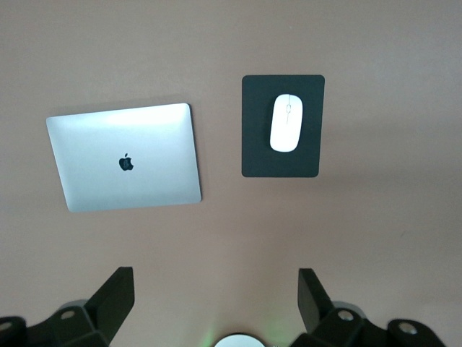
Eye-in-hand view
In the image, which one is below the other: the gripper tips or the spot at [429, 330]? The spot at [429, 330].
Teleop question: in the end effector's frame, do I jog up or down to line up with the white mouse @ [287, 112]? Up.
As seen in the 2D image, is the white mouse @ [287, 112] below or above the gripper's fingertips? Above.
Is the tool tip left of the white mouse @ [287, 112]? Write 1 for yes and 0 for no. 1
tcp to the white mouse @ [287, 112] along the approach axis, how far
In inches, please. About 15.3 in.
